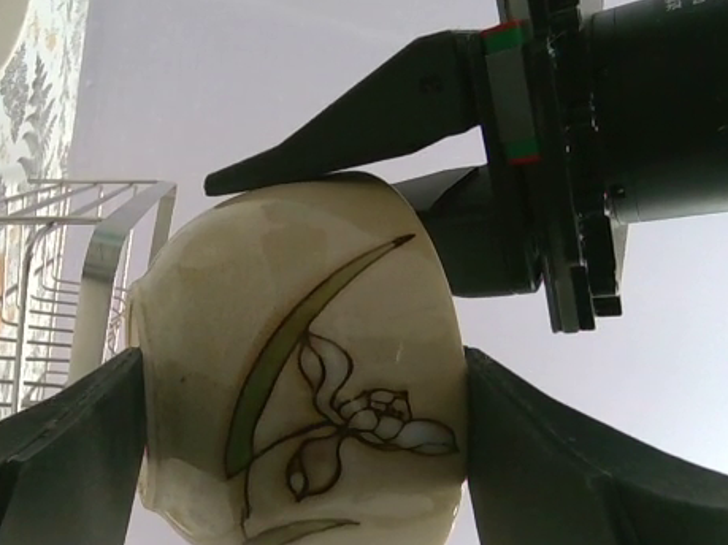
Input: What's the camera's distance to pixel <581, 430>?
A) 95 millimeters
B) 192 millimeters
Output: A) 95 millimeters
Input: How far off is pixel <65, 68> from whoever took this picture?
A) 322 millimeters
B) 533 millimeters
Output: B) 533 millimeters
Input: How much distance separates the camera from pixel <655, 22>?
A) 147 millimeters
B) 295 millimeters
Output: A) 147 millimeters
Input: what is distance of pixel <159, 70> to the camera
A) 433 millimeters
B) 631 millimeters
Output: B) 631 millimeters
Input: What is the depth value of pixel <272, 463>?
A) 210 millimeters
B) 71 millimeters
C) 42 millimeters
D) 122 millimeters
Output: D) 122 millimeters
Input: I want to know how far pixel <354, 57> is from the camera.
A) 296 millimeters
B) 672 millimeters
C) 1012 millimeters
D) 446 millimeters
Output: B) 672 millimeters
